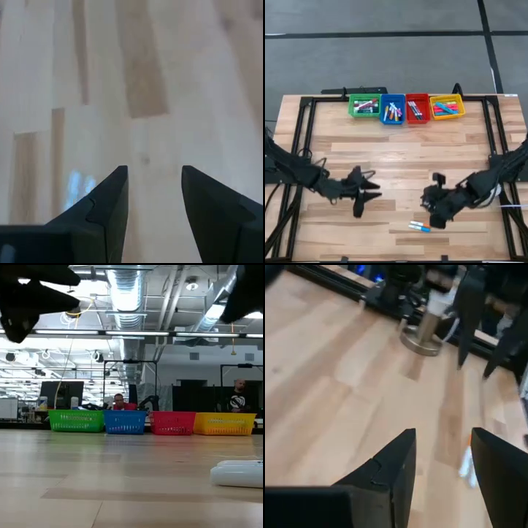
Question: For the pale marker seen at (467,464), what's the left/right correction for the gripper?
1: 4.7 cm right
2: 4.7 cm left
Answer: 1

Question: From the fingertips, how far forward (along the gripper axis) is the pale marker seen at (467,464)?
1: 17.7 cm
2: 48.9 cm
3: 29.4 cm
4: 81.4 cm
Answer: 1

